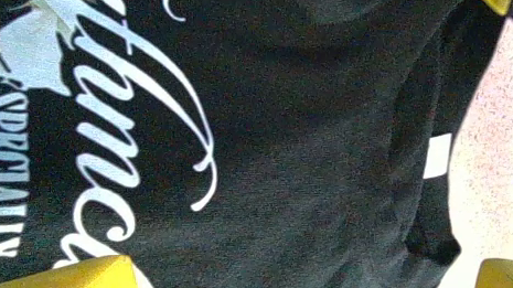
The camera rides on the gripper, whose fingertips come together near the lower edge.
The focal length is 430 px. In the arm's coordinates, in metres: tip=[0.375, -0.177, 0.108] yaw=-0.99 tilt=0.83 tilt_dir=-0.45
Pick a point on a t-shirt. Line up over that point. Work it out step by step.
T-shirt: at (216, 62)
Going straight down, the gripper lands at: (163, 209)
Error right in the image ≈ 0.022 m
Error up in the image ≈ 0.050 m
Image right, in the arm's axes = (cos(yaw), sin(yaw)) = (cos(-0.99), sin(-0.99)) = (0.549, -0.836)
Image up, in the arm's axes = (-sin(yaw), cos(yaw)) = (0.836, 0.549)
Move = error right · image right + error up · image up = 0.022 · (0.549, -0.836) + 0.050 · (0.836, 0.549) = (0.054, 0.009) m
New position = tip + move = (0.375, -0.177) + (0.054, 0.009) = (0.429, -0.168) m
Length of the move = √(0.054² + 0.009²) = 0.055 m
Lined up before moving (within 0.02 m)? 0.055 ≥ 0.02, so no
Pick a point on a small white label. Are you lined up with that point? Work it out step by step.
Small white label: at (439, 145)
Going straight down, the gripper lands at: (163, 209)
Error right in the image ≈ 0.169 m
Error up in the image ≈ 0.008 m
Image right, in the arm's axes = (cos(yaw), sin(yaw)) = (cos(-0.99), sin(-0.99)) = (0.549, -0.836)
Image up, in the arm's axes = (-sin(yaw), cos(yaw)) = (0.836, 0.549)
Move = error right · image right + error up · image up = 0.169 · (0.549, -0.836) + 0.008 · (0.836, 0.549) = (0.099, -0.137) m
New position = tip + move = (0.375, -0.177) + (0.099, -0.137) = (0.474, -0.314) m
Length of the move = √(0.099² + (-0.137)²) = 0.169 m
Lined up (within 0.02 m)? 0.169 ≥ 0.02, so no
